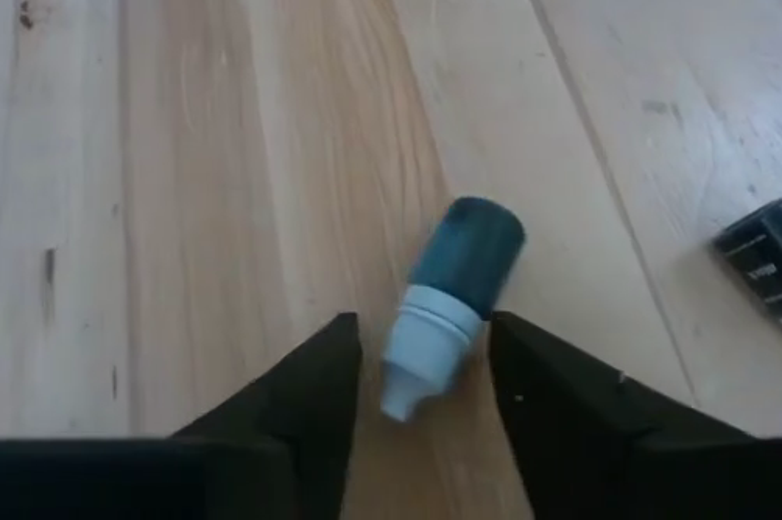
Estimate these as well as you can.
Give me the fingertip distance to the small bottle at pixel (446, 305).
My estimate: 0.6 inches.
